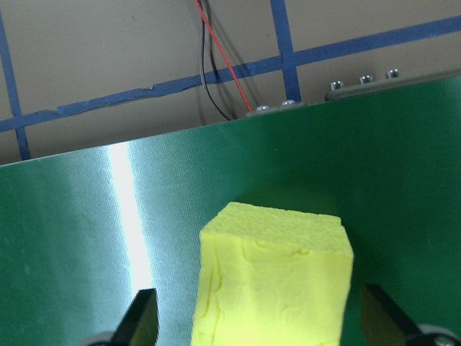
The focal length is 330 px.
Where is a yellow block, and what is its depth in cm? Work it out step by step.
Position in the image: (274, 285)
Endpoints: (200, 273), (349, 285)
Apparent span = sqrt((349 - 200)^2 + (285 - 273)^2) = 149 px
Actual span ≈ 6.1 cm
Distance from the camera = focal length * actual span / apparent span = 330 * 6.1 / 149 = 13.5 cm
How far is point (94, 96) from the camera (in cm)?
27.4
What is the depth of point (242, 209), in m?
0.176
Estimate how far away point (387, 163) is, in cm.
17.0
